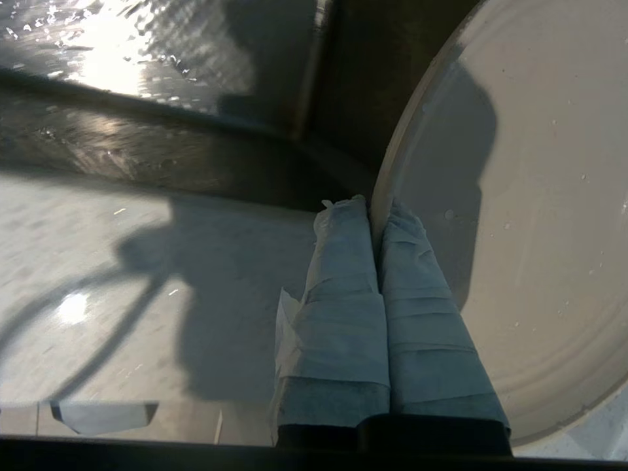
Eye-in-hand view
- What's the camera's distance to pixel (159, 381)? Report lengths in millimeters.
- 199 millimeters.
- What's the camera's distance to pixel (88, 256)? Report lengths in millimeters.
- 174 millimeters.
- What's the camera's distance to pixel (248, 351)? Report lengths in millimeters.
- 209 millimeters.
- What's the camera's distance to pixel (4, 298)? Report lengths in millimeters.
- 168 millimeters.
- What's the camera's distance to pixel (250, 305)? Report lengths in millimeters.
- 203 millimeters.
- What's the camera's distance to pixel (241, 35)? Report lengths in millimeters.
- 356 millimeters.
